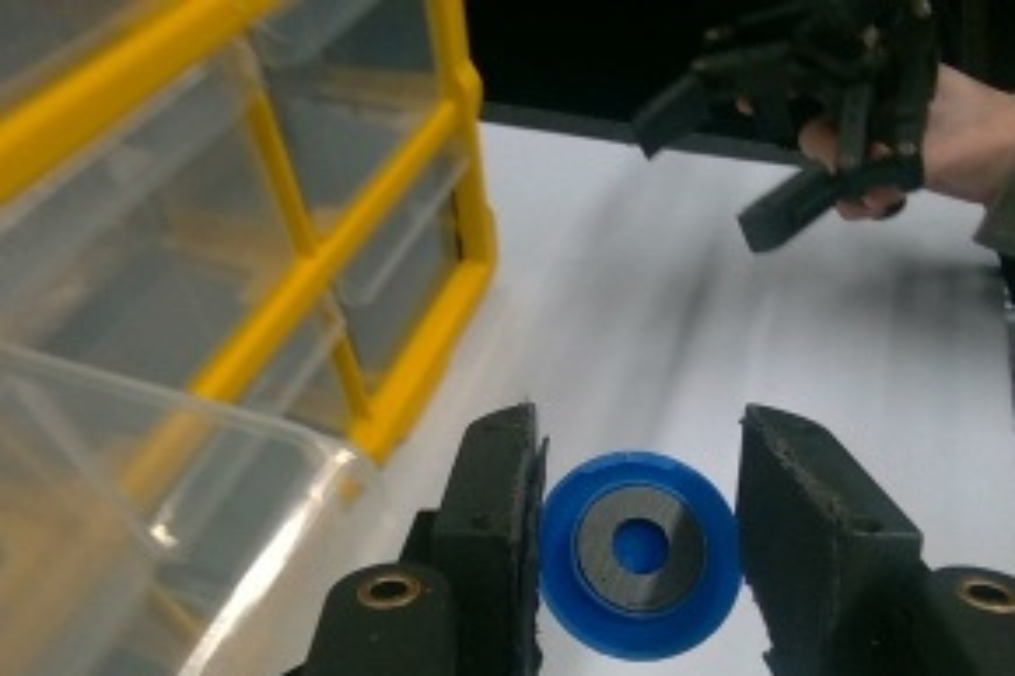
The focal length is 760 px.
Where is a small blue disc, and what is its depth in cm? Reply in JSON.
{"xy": [638, 548], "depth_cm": 8.8}
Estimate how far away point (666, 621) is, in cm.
8.5
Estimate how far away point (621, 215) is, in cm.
49.1
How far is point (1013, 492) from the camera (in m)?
0.36
